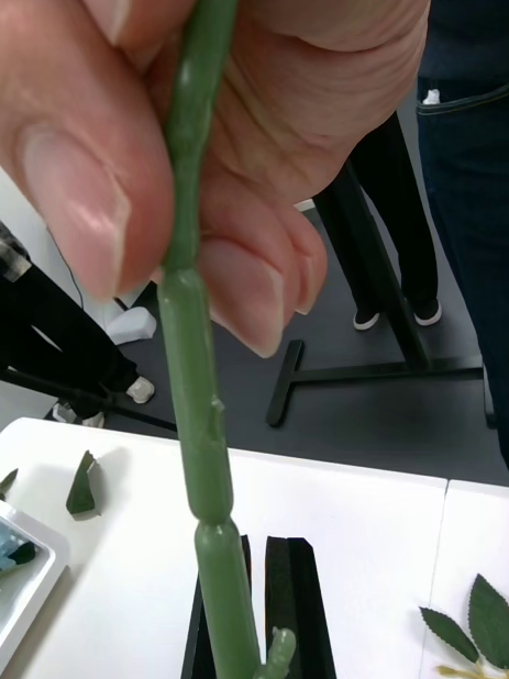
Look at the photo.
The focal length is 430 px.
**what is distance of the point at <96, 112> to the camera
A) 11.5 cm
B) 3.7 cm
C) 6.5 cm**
C

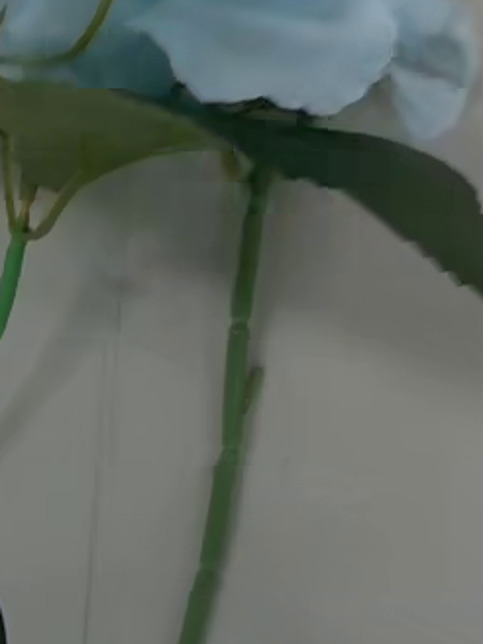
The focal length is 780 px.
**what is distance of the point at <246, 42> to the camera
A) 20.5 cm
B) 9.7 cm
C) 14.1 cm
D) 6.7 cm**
C

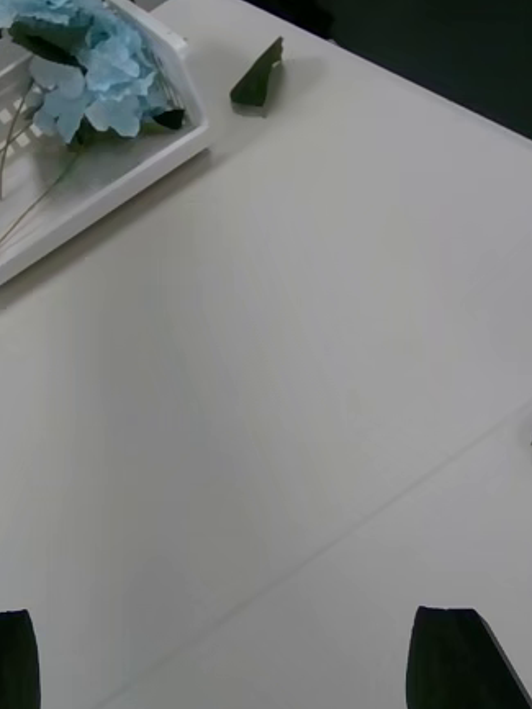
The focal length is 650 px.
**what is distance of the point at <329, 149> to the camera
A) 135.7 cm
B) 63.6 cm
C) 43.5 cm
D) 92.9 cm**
B

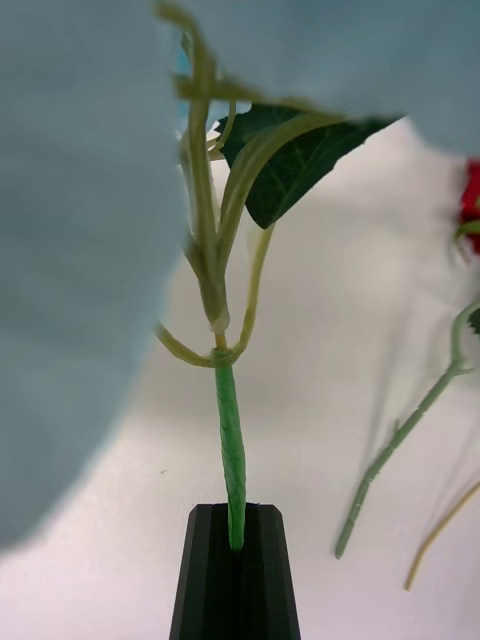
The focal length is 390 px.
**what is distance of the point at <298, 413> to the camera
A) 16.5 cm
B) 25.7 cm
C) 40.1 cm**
B

